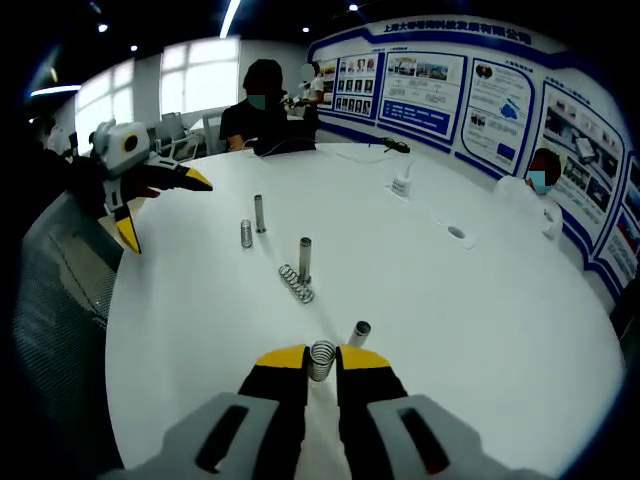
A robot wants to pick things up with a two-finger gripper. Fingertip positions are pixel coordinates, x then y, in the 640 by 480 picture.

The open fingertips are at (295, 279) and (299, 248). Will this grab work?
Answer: Yes

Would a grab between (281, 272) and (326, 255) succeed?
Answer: Yes

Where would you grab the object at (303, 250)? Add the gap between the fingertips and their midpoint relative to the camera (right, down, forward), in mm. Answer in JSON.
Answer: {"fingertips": [[280, 258], [323, 276]], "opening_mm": 51, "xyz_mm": [-23, 21, 218]}

